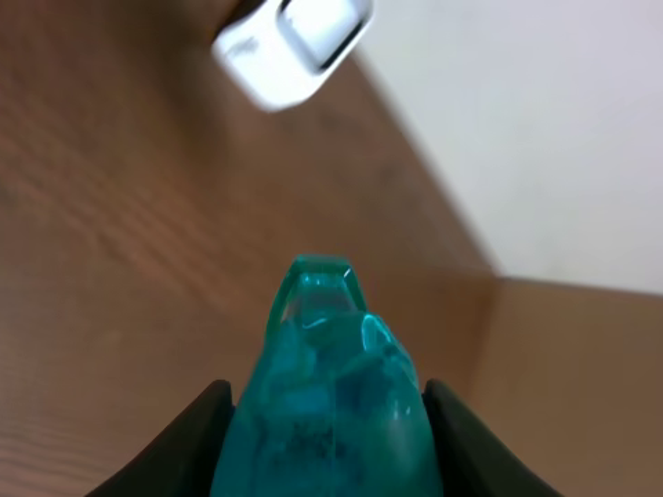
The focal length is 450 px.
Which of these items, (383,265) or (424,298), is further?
(424,298)

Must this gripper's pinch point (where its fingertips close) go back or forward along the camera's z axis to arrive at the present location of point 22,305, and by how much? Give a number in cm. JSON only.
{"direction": "forward", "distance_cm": 19.6}

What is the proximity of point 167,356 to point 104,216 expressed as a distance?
0.133m

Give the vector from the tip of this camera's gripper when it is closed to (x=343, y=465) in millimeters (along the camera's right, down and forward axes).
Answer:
(6, -1, -27)

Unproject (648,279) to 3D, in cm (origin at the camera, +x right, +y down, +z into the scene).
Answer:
(55.2, 5.4, 79.3)

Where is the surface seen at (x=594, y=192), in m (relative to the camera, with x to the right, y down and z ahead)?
(0.360, -0.077, 0.623)

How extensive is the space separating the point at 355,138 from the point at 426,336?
1.216ft

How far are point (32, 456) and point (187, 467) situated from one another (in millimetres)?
328

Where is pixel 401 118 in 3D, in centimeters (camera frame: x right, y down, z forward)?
(9.4, -17.7, 61.2)

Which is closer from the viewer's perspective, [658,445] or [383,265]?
[383,265]

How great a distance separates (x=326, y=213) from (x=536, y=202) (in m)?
0.367

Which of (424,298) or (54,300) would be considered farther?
(424,298)

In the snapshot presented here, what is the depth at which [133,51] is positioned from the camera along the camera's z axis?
0.326 m

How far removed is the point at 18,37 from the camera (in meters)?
0.271

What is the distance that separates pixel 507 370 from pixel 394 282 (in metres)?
0.420

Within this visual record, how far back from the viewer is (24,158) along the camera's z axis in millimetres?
281

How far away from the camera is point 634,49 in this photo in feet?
1.340

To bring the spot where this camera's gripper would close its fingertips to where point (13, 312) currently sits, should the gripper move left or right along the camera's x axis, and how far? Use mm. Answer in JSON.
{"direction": "left", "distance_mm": 207}

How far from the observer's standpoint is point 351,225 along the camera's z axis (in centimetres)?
55.6

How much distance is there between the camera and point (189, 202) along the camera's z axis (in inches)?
14.89

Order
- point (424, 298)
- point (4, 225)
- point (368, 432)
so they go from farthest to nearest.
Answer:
point (424, 298)
point (4, 225)
point (368, 432)

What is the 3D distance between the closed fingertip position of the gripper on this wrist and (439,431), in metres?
0.031

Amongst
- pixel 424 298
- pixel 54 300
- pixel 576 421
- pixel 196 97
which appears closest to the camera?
pixel 54 300

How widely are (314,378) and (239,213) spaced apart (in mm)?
359

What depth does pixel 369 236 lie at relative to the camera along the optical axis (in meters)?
0.588

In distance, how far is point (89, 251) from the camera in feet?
1.050

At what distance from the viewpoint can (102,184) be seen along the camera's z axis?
32.1cm
